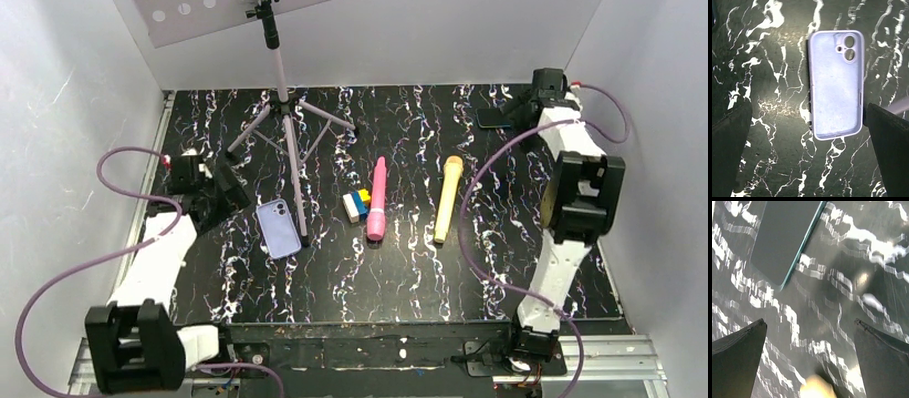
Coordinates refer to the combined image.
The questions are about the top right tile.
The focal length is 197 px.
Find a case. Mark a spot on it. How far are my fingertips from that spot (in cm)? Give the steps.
Where the fingertips would meet: at (808, 108), depth ≈ 14.9 cm
Case: at (836, 85), depth ≈ 27.5 cm
Ahead = object depth - fingertip depth = 27.5 - 14.9 = 12.6 cm
Right of the fingertips ≈ 3.7 cm
Down from the fingertips ≈ -1.7 cm
Straight-line distance = sqrt(ahead^2 + right^2 + down^2) = sqrt(12.6^2 + 3.7^2 + (-1.7)^2) = 13.2 cm
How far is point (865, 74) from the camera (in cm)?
28.9
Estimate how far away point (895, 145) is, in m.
0.10
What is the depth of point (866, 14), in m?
0.27
